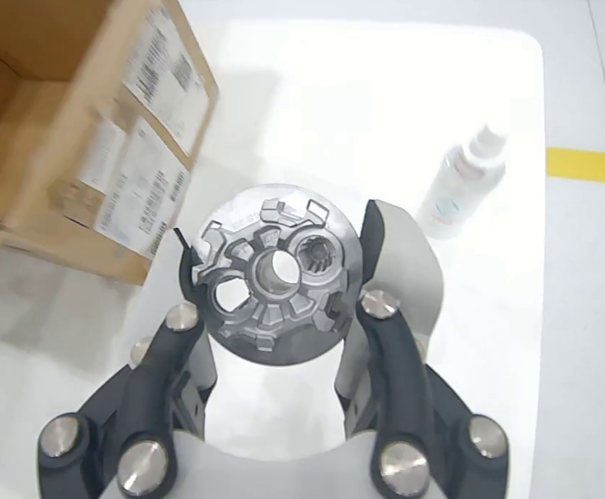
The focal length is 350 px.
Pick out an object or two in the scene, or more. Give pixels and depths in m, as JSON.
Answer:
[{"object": "white spray bottle", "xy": [464, 174], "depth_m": 0.222}]

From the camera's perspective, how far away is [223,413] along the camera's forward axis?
0.998 ft

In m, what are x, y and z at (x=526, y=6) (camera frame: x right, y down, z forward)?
(0.822, -0.877, 1.179)

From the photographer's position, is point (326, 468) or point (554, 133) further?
point (554, 133)

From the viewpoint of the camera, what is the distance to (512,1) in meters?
1.19

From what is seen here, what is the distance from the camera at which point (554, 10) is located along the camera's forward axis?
116.3cm

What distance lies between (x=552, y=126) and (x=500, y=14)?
506 millimetres

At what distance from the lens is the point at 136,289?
344 millimetres

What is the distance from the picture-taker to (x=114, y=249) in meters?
0.28

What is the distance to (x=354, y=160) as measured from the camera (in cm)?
34.4

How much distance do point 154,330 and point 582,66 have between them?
1.51 meters

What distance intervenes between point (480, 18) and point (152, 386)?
5.094 ft

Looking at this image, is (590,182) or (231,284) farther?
(590,182)

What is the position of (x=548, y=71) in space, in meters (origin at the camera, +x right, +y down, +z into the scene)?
(0.809, -0.571, 1.089)

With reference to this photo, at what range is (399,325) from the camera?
8.6cm

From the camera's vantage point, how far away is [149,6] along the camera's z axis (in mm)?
238

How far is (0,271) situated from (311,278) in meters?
0.42
